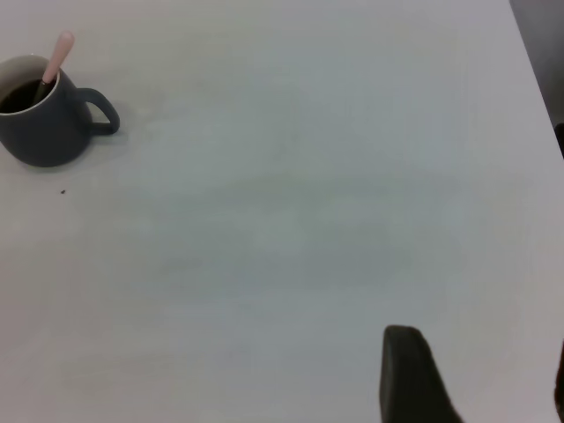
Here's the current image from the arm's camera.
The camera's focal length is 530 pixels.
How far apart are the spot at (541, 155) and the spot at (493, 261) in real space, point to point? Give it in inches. 5.6in
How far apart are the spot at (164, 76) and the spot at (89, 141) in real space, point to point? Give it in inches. 4.7in
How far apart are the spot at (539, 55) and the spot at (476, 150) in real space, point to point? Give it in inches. 29.0in
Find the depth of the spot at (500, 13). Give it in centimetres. 67.4cm
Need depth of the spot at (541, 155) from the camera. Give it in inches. 22.2in
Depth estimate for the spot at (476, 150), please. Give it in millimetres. 571mm
